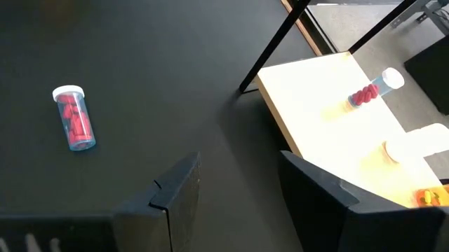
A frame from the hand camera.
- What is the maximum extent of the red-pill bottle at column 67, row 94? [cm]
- approximately 6.6 cm
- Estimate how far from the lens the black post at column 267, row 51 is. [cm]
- approximately 25.3 cm
